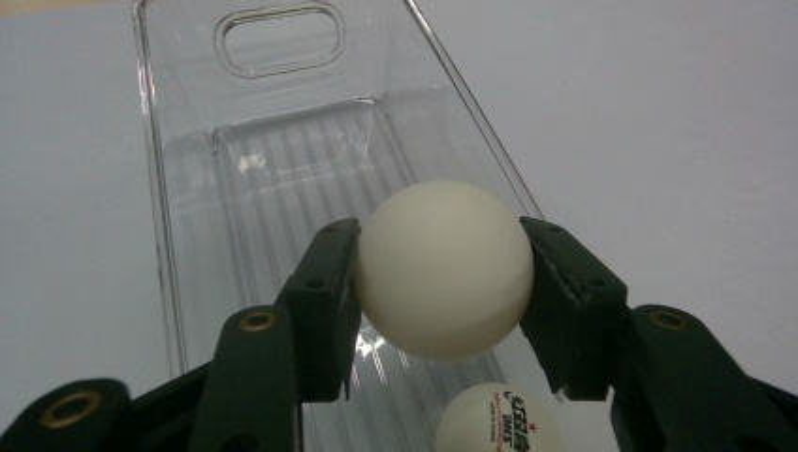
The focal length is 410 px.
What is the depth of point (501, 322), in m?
0.07
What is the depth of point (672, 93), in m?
0.25
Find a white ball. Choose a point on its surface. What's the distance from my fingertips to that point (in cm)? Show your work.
Where the fingertips would meet: at (434, 253), depth ≈ 11.4 cm
White ball: at (445, 251), depth ≈ 7.1 cm
Ahead = object depth - fingertip depth = 7.1 - 11.4 = -4.3 cm
Right of the fingertips ≈ -0.2 cm
Down from the fingertips ≈ -0.3 cm
Total distance = √(ahead² + right² + down²) = √((-4.3)² + (-0.2)² + (-0.3)²) = 4.3 cm
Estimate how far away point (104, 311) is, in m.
0.17
